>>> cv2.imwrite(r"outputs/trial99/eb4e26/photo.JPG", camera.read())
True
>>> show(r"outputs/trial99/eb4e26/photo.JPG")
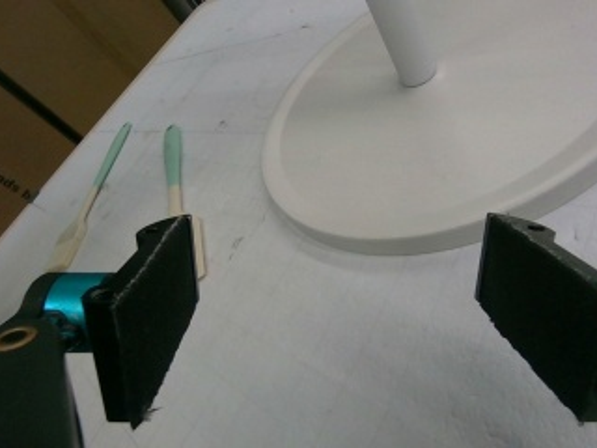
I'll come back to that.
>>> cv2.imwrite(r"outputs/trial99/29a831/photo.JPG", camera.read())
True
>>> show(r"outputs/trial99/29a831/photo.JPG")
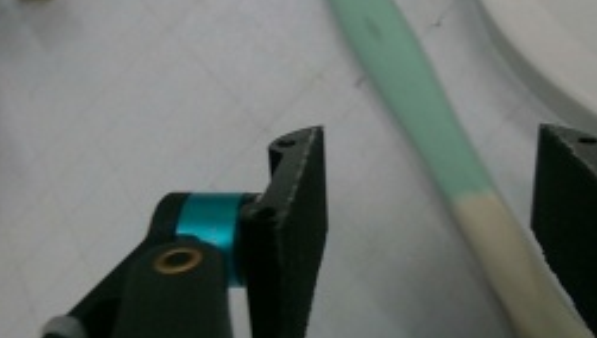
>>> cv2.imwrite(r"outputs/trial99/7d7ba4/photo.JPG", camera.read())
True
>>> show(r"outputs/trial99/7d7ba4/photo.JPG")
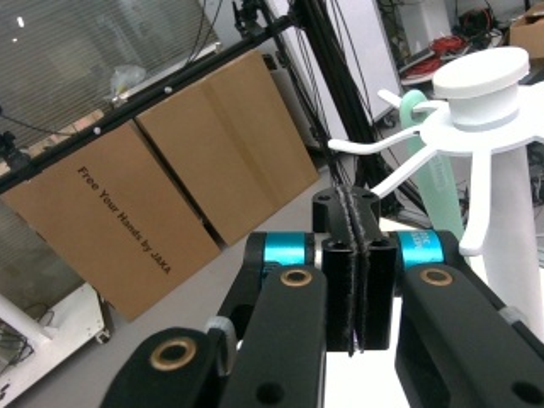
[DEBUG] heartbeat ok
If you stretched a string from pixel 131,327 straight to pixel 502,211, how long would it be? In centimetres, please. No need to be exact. 223 cm
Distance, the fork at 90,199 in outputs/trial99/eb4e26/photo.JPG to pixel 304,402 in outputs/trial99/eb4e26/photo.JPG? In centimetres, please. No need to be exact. 34 cm
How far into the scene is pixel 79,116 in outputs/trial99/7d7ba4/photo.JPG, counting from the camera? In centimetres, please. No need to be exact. 263 cm
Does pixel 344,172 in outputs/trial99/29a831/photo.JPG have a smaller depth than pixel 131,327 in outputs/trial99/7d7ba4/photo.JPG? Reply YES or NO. YES
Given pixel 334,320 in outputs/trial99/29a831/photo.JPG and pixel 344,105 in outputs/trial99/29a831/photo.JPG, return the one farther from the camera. Pixel 344,105 in outputs/trial99/29a831/photo.JPG
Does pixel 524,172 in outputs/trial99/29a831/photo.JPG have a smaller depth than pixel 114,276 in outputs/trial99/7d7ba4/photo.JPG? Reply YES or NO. YES
